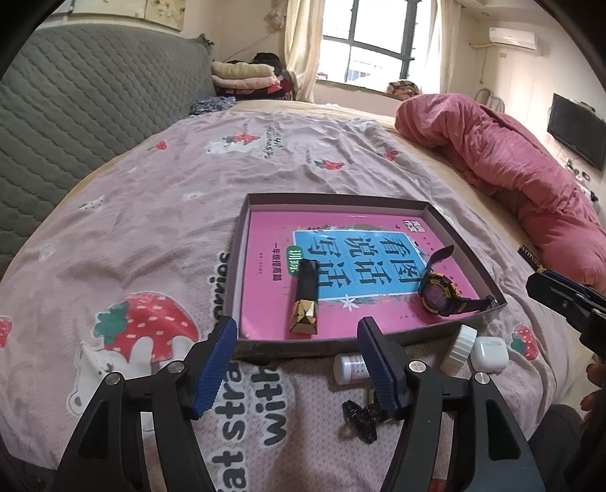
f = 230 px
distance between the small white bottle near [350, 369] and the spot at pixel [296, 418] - 5.6 centimeters.
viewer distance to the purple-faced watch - 19.9 centimeters.
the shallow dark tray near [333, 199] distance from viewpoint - 33.5 centimeters.
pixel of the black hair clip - [360, 418]
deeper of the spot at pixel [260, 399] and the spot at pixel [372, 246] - The spot at pixel [372, 246].
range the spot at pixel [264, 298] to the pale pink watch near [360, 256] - Not in this picture.
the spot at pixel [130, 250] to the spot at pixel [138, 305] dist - 9.5 centimeters.
